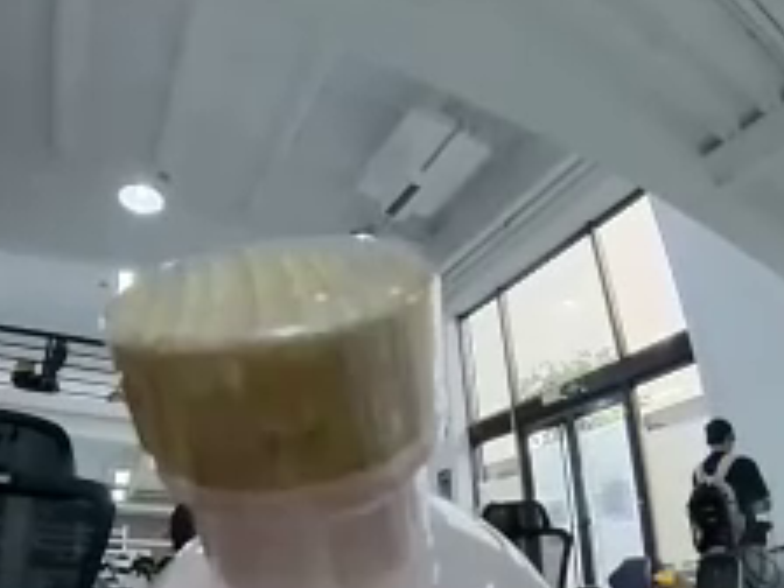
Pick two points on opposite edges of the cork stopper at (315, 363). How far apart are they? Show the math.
Real size ≈ 3.2 cm
Endpoints: (125, 380), (432, 353)
Size in the image = √((432 - 125)² + (380 - 353)²) = 308 px
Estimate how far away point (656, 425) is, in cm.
444.0
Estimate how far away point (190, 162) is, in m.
5.72
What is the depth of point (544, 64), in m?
1.67
